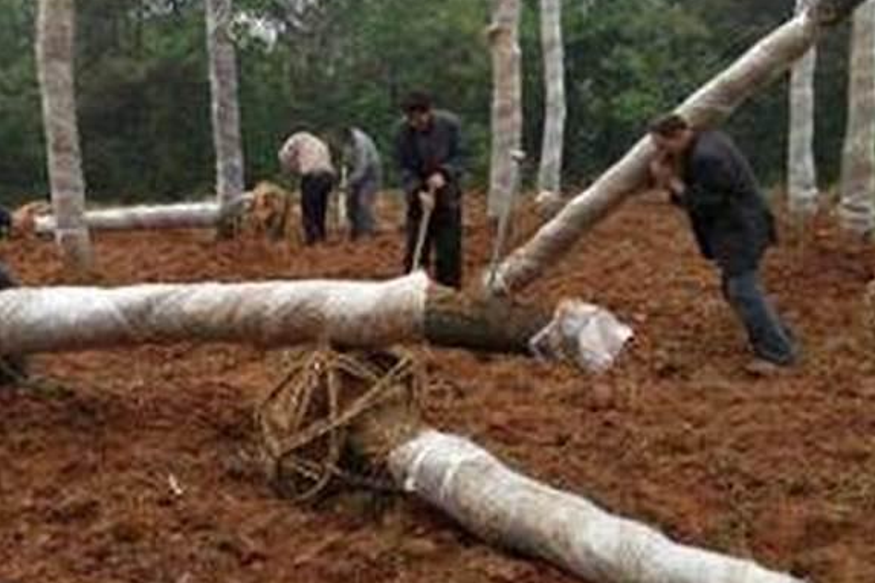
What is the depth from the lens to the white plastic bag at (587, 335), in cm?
591.4
